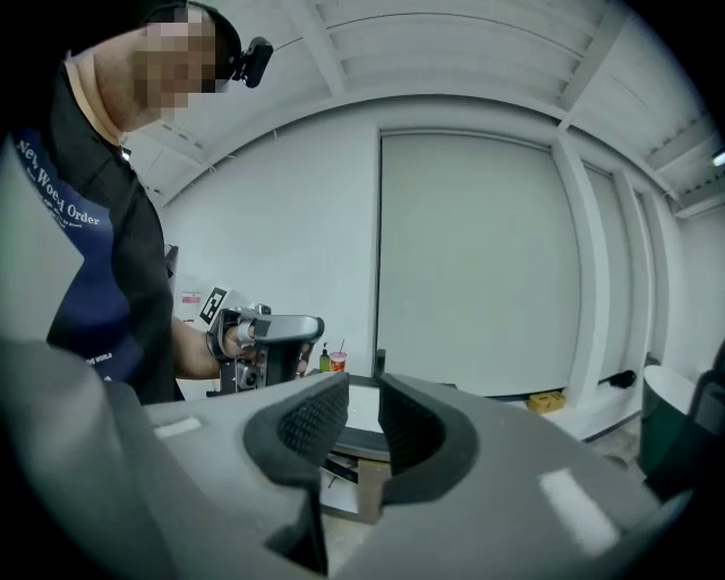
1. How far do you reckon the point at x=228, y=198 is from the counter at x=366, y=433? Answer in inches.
Approximately 82.3 inches.
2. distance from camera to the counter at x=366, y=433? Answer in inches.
Approximately 18.1 inches.
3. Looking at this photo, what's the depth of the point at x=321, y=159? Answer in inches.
Approximately 41.5 inches.
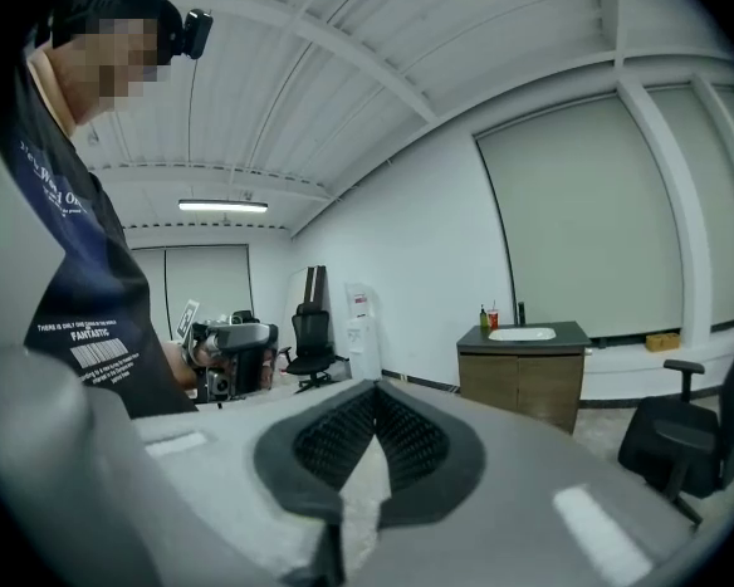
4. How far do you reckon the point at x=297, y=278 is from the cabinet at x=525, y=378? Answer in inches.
Approximately 133.9 inches.
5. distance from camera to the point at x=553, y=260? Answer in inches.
Approximately 42.0 inches.
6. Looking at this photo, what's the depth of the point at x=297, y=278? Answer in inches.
Approximately 131.2 inches.
